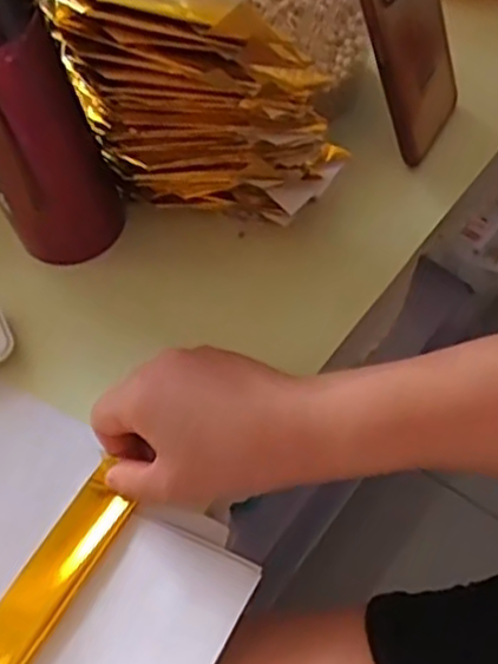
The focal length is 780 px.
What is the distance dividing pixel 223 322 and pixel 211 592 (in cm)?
19.2

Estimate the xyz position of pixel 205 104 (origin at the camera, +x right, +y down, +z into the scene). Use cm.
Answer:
(-2.3, -12.8, 44.7)

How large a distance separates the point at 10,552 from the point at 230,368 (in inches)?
6.24

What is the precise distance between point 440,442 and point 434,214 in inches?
8.36

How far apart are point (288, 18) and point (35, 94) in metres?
0.210

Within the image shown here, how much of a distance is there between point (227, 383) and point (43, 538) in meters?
0.144

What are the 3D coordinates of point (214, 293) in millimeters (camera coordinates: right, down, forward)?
(-22, -26, 531)

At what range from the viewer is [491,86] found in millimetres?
562

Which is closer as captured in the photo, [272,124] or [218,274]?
[272,124]

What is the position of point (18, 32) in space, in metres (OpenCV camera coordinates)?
(-0.109, -0.144, 0.395)

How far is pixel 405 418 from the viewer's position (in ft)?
1.150

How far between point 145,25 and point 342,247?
180 millimetres

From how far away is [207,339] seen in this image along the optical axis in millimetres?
531

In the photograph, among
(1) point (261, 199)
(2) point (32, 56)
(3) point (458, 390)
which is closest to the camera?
(3) point (458, 390)

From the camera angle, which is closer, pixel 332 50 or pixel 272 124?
pixel 272 124

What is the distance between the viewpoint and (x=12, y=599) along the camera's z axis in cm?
41.9

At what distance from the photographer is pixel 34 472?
0.449 metres

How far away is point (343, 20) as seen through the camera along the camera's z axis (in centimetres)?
54.1

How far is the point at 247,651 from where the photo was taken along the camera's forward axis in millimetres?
398

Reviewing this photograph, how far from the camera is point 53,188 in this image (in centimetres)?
46.2

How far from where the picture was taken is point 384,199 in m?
0.526

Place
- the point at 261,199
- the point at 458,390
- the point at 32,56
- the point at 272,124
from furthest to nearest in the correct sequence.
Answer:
the point at 261,199 → the point at 272,124 → the point at 32,56 → the point at 458,390
